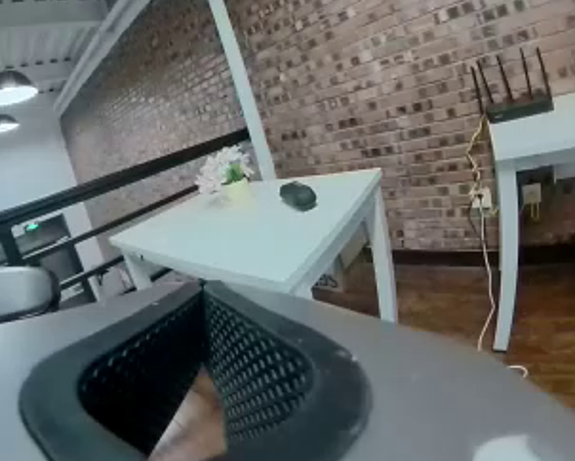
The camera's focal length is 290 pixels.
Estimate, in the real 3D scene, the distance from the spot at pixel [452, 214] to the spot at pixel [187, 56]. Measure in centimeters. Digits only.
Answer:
211
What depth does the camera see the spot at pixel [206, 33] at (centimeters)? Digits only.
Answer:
169
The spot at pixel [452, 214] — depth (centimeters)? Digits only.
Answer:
149
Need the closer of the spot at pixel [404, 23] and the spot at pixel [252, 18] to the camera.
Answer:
spot at pixel [404, 23]
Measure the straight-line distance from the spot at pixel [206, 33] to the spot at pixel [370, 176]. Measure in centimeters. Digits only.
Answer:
168
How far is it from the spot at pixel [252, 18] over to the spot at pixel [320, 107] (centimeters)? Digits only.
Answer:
73
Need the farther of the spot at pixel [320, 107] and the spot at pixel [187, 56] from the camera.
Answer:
spot at pixel [187, 56]
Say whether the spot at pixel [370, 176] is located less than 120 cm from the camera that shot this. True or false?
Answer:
True.
